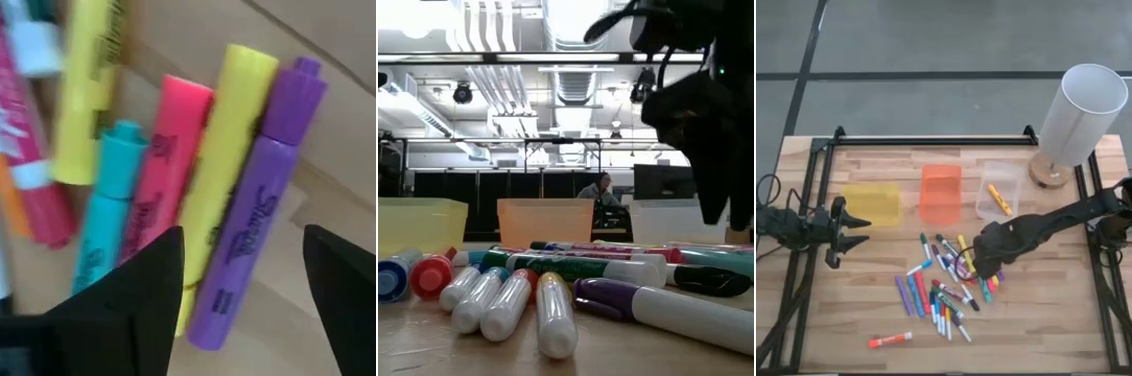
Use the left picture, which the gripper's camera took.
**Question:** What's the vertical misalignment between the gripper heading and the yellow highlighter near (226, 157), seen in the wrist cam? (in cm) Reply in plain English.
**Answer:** 2.2 cm up in the wrist view.

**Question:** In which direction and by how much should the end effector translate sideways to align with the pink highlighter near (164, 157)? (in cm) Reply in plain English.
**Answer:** Should be 3.0 cm left.

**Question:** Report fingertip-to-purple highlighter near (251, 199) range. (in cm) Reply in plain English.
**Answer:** Estimated at 2.1 cm.

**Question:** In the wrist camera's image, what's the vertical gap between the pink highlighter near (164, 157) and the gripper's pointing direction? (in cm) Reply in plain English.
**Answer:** Looks like 2.2 cm up.

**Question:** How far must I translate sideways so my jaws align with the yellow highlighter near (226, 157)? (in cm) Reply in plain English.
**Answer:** From here, 0.8 cm left.

